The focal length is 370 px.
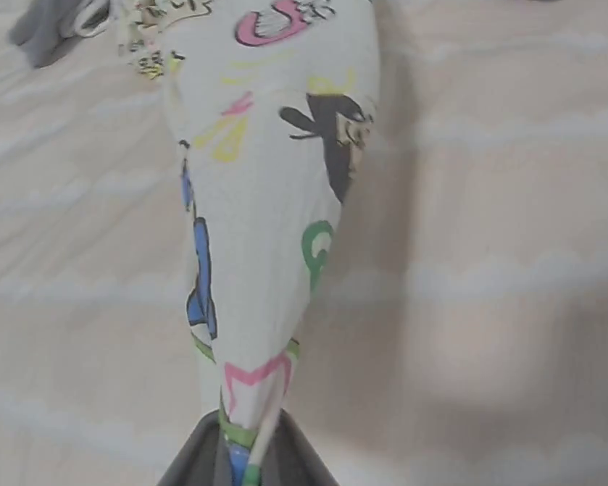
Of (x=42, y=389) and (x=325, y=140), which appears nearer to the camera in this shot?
(x=325, y=140)

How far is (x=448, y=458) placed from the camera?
133mm

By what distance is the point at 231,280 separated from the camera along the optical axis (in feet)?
0.273

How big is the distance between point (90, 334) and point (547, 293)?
0.227 m

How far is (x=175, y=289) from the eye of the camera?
7.34 inches

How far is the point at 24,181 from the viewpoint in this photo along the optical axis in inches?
10.08

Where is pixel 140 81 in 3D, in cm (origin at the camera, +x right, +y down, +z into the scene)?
(-13.3, -13.5, 27.4)

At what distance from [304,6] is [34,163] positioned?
0.261m

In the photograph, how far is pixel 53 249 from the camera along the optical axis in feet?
0.711

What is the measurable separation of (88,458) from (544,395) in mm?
208

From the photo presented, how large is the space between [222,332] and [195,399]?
0.101 meters

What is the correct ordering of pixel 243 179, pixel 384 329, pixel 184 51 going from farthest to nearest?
pixel 384 329 → pixel 184 51 → pixel 243 179

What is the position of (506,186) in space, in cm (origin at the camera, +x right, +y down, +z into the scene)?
(10.0, -2.6, 17.5)

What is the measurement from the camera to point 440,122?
0.198 m

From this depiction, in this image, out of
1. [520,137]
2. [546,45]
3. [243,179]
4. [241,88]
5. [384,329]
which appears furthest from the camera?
[546,45]

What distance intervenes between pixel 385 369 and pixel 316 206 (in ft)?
0.293

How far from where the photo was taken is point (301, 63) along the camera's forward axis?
0.398 ft

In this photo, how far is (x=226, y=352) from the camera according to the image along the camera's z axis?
0.079 meters

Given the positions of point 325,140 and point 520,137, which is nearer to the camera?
point 325,140

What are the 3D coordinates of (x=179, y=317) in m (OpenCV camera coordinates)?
(-0.061, 0.038, 0.179)

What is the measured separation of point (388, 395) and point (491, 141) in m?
0.136

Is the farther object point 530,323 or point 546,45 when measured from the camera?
point 546,45

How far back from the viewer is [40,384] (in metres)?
0.176
